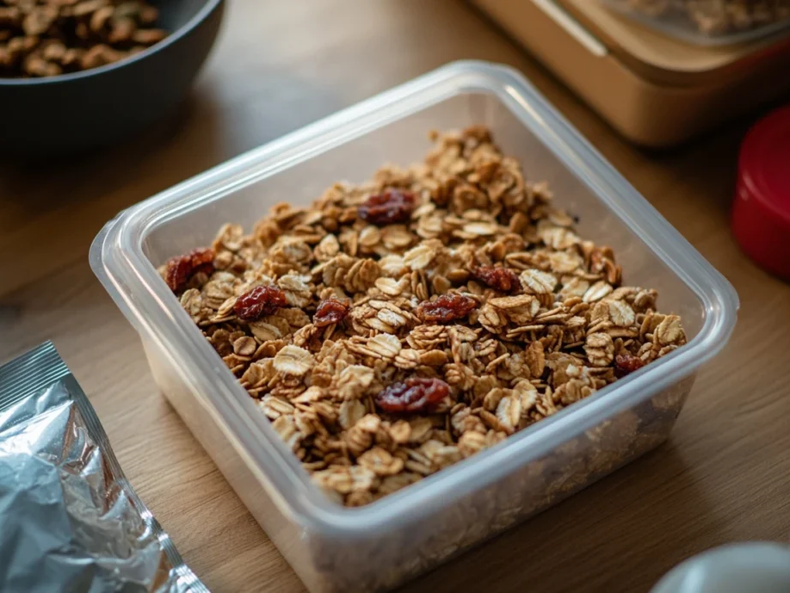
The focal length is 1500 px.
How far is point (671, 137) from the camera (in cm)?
42.9
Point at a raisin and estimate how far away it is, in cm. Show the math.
Position in the image: (413, 396)
Opposite edges: (375, 402), (448, 391)
Size in pixels = √((448 - 375)² + (402 - 391)²) = 74 px
Physical size ≈ 1.7 cm
Depth = focal length · physical size / size in pixels = 1500 · 1.7 / 74 = 34.5 cm
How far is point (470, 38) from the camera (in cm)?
47.3
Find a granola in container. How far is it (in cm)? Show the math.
Position in the image: (417, 317)
Opposite edges: (202, 330), (675, 317)
Size in pixels = √((675 - 202)² + (330 - 317)²) = 473 px
Physical size ≈ 11.6 cm
Depth = focal length · physical size / size in pixels = 1500 · 11.6 / 473 = 36.8 cm
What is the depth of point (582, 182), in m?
0.394
